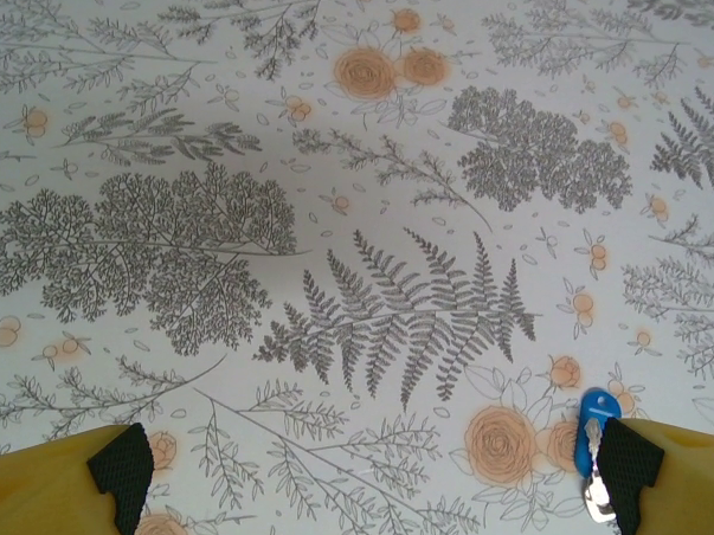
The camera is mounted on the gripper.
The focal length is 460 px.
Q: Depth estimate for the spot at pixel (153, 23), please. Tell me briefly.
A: Approximately 0.289 m.
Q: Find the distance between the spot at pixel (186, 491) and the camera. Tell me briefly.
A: 0.216 m.
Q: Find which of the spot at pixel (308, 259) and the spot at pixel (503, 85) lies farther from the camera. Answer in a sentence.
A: The spot at pixel (503, 85) is farther.
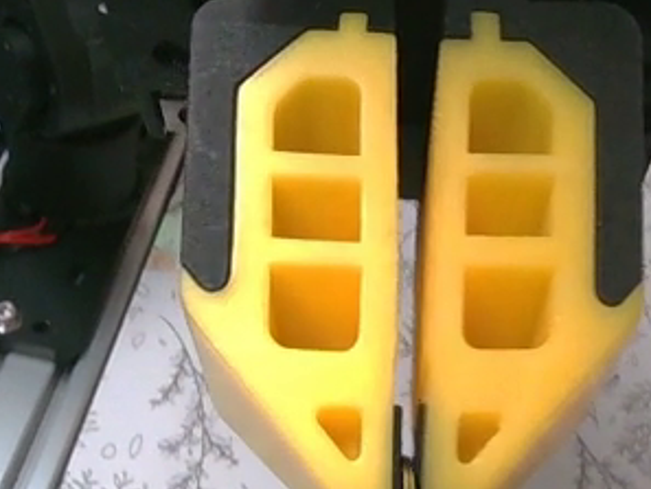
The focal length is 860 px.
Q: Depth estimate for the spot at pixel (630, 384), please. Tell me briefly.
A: Approximately 0.459 m.
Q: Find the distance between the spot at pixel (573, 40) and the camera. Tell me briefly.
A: 0.110 m.
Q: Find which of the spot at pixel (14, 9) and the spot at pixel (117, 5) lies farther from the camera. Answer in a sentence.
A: The spot at pixel (14, 9) is farther.
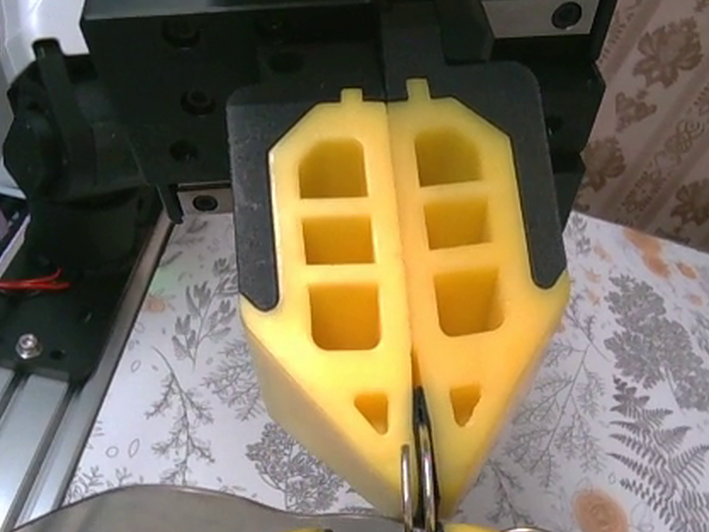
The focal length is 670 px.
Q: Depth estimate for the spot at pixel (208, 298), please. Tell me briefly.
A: Approximately 0.458 m.
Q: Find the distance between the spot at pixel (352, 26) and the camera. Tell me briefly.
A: 0.122 m.
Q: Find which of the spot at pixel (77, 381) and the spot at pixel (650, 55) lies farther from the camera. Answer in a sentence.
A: The spot at pixel (650, 55) is farther.
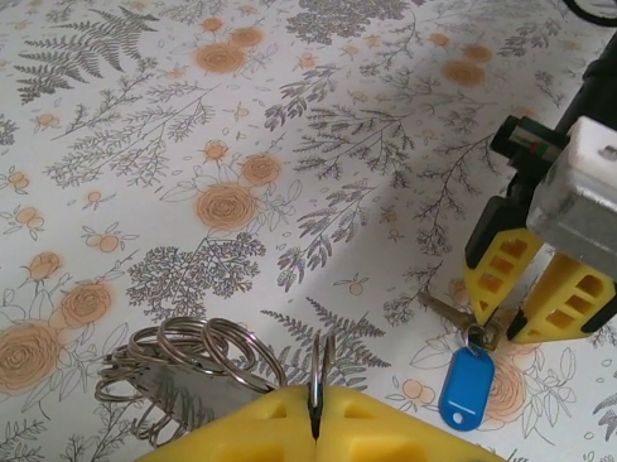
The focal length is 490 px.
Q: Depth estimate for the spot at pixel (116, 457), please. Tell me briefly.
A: Approximately 0.232 m.
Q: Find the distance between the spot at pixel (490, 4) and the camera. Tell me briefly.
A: 0.531 m.
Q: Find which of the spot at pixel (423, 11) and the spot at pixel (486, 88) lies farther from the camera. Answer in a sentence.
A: The spot at pixel (423, 11) is farther.
